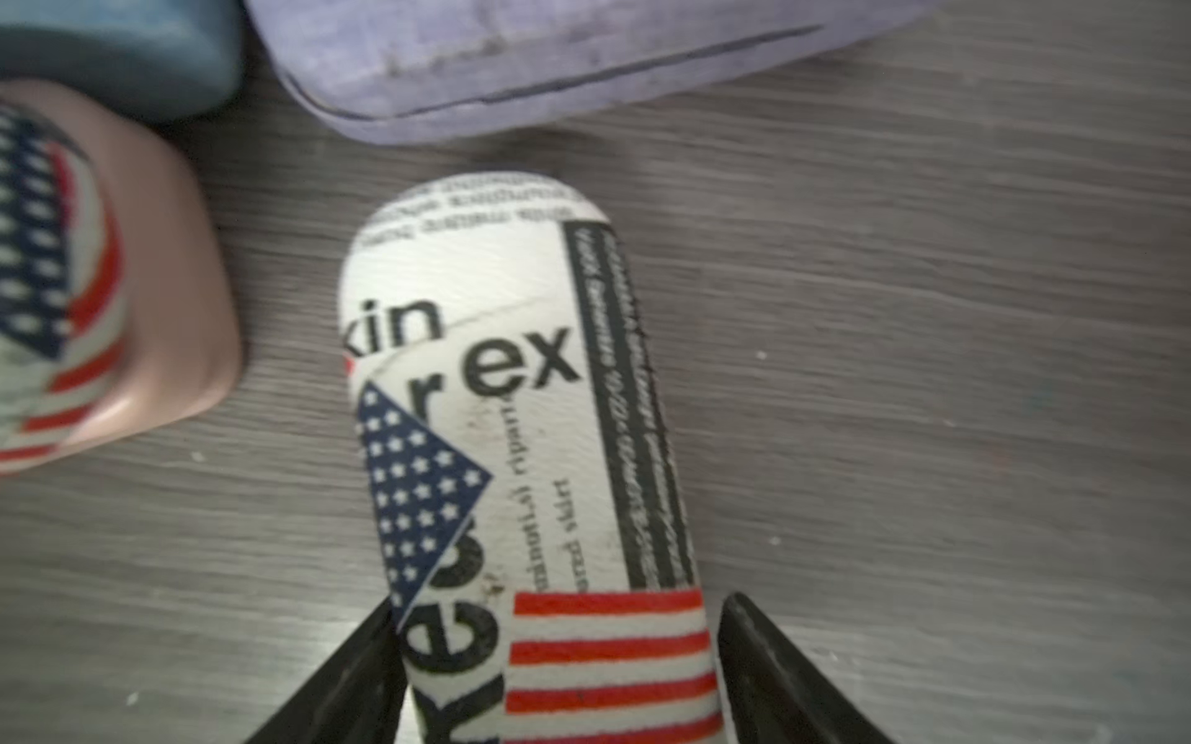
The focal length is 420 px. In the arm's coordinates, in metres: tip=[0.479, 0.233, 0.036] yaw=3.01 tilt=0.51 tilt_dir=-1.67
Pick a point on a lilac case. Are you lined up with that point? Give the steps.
Lilac case: at (403, 70)
Where the gripper would land: (576, 613)
Offset right in the picture ≈ -0.032 m
Offset up in the picture ≈ 0.102 m
Picture right, in the arm's axes = (cos(yaw), sin(yaw)) = (cos(3.01), sin(3.01)) = (-0.991, 0.131)
Picture up, in the arm's axes = (-sin(yaw), cos(yaw)) = (-0.131, -0.991)
Move = offset right × picture right + offset up × picture up = -0.032 × (-0.991, 0.131) + 0.102 × (-0.131, -0.991) = (0.018, -0.105) m
Target = tip + move = (0.479, 0.233) + (0.018, -0.105) = (0.497, 0.128) m
Distance to move = √(0.018² + (-0.105)²) = 0.107 m
Lined up (within 0.02 m)? 0.107 ≥ 0.02, so no
